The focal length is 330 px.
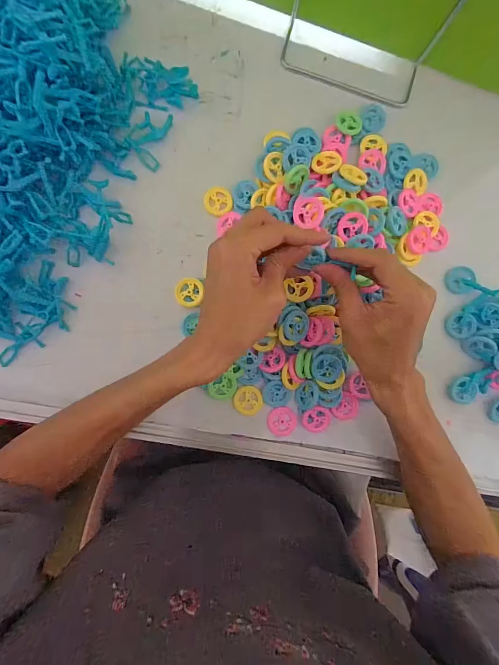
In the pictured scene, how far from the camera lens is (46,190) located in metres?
0.30

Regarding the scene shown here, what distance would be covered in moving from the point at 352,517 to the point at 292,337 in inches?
11.11

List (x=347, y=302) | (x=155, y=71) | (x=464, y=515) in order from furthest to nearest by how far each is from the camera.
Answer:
(x=155, y=71), (x=464, y=515), (x=347, y=302)

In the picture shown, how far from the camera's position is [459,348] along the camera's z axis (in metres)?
0.36

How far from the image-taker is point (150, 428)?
32.4cm

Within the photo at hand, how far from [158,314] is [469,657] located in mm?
387

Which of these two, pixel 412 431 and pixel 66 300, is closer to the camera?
pixel 412 431

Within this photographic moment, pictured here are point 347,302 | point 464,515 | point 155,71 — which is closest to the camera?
point 347,302

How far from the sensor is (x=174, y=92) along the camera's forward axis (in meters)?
0.34

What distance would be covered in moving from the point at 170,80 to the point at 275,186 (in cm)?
15.2

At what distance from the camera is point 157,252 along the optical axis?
340mm

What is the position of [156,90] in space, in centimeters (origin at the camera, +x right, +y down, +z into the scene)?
(-9.5, -24.5, 33.4)

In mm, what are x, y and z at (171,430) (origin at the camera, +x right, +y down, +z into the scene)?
(-78, 98, 330)

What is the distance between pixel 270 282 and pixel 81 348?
21.1 cm

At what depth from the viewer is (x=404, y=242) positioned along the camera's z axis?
34.9cm

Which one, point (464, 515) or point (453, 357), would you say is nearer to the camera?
point (464, 515)

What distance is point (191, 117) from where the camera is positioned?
34.2cm

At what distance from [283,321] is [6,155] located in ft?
0.93

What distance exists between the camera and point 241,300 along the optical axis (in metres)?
0.23

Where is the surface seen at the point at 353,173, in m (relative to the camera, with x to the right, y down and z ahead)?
(0.104, -0.160, 0.331)

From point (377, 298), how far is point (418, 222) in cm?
16.5

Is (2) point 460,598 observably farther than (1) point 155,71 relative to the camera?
No

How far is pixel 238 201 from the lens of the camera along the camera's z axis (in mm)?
341
